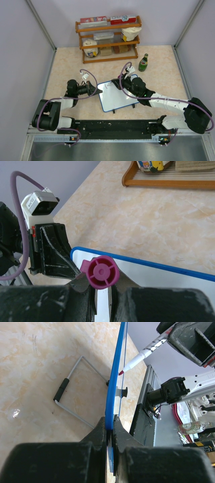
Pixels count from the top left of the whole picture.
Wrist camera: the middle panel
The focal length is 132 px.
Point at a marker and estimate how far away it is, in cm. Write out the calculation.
Location: (102, 271)
Endpoints: (95, 257), (105, 288)
Size in the image = √((105 − 95)² + (288 − 257)²) = 33 px
Physical size ≈ 1.8 cm
Distance from the camera = focal length × physical size / size in the image = 132 × 1.8 / 33 = 7.2 cm
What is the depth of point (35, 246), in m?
0.241
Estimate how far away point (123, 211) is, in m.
0.444
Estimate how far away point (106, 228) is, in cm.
44.1
